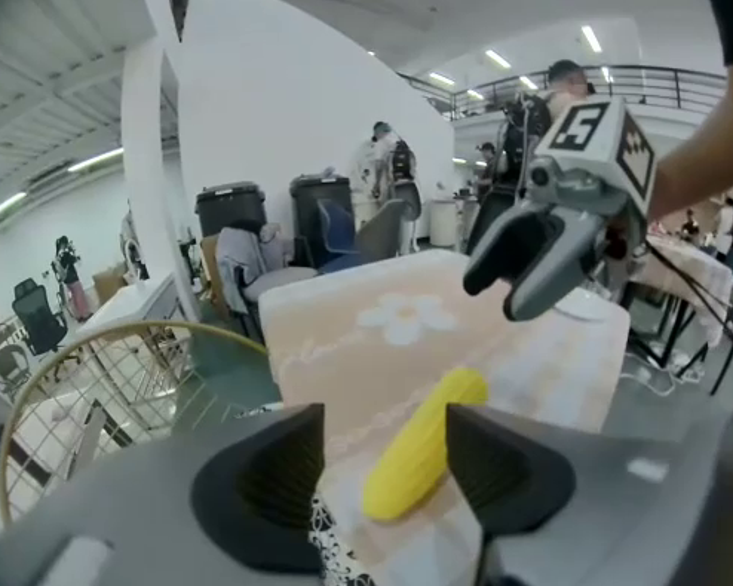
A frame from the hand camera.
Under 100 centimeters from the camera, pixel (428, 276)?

yes

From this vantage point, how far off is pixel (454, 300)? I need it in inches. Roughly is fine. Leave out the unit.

17

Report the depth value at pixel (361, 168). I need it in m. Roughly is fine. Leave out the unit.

2.92

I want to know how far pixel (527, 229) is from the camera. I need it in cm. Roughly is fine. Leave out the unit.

18

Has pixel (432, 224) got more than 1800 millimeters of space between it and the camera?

yes

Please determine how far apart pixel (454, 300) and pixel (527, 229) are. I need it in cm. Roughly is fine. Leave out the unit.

27

